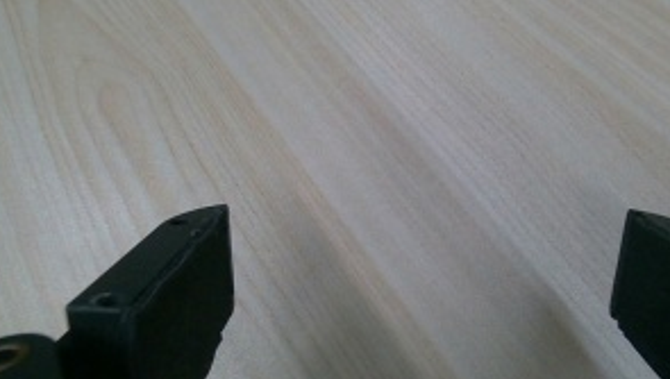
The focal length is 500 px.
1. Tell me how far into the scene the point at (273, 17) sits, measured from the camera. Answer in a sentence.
The point at (273, 17) sits about 166 mm away.
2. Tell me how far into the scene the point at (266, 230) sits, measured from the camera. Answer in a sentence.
The point at (266, 230) sits about 137 mm away.
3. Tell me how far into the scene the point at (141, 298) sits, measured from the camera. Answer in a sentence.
The point at (141, 298) sits about 66 mm away.
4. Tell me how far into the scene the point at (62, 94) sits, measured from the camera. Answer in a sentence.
The point at (62, 94) sits about 165 mm away.
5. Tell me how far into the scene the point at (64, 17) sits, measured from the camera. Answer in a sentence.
The point at (64, 17) sits about 179 mm away.
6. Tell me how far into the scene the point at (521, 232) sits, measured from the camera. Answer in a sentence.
The point at (521, 232) sits about 126 mm away.
